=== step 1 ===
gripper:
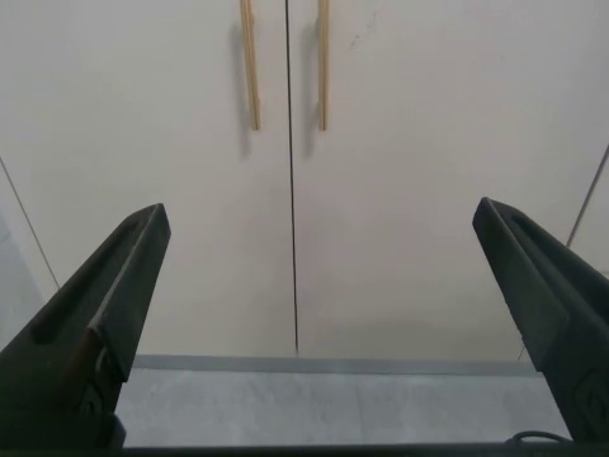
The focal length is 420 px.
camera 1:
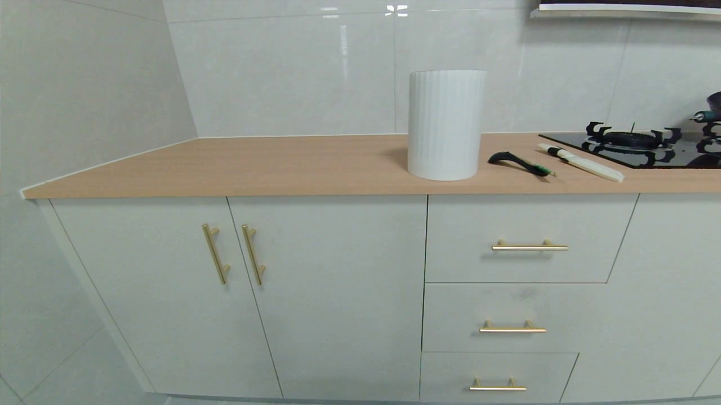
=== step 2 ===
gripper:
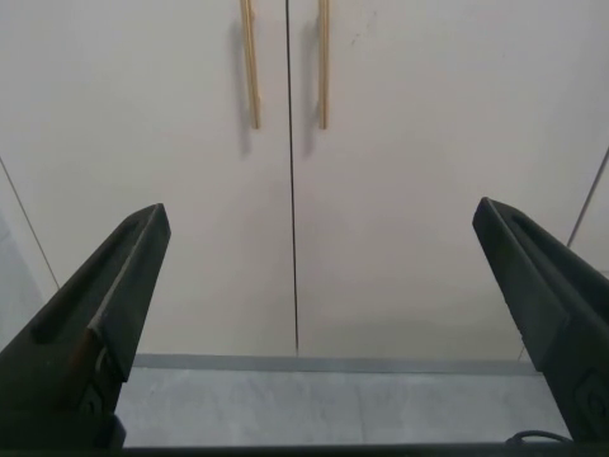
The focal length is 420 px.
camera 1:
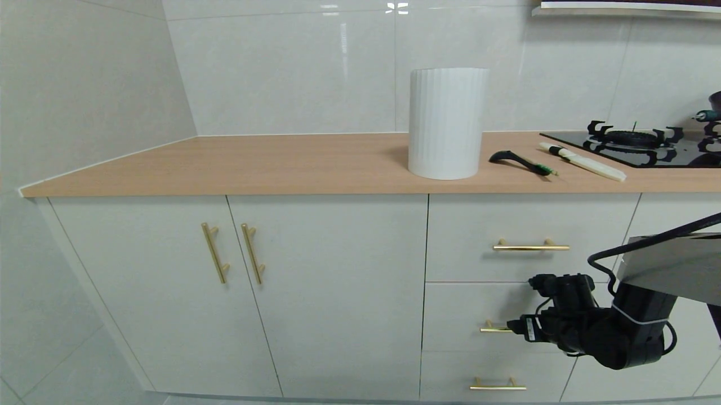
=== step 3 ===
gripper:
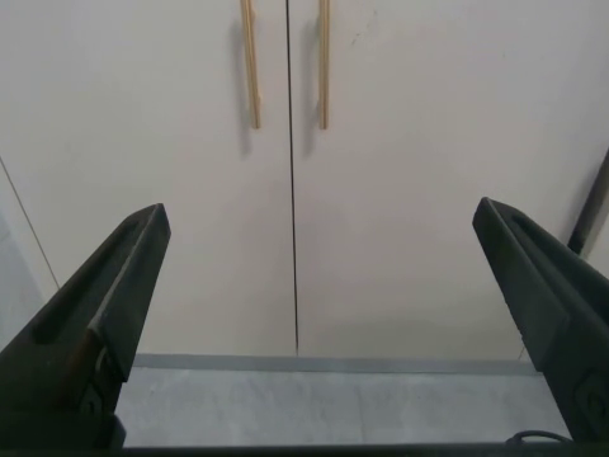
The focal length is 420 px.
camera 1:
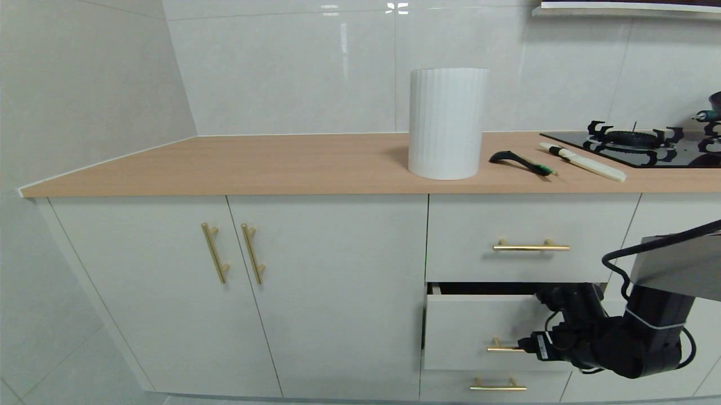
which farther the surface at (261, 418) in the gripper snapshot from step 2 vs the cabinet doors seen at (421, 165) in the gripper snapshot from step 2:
The surface at (261, 418) in the gripper snapshot from step 2
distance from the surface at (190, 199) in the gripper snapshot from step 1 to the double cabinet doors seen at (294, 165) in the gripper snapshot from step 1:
15.3 cm
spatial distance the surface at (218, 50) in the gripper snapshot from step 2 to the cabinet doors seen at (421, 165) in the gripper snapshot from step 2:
28.2 cm
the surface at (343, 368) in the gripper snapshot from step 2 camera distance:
82.9 cm
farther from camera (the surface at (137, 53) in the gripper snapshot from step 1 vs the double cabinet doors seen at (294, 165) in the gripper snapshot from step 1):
The double cabinet doors seen at (294, 165) in the gripper snapshot from step 1
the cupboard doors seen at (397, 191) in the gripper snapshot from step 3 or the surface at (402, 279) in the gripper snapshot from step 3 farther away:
The surface at (402, 279) in the gripper snapshot from step 3
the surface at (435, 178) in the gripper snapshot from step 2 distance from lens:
54.3 cm
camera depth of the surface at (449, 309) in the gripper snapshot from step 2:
67.6 cm
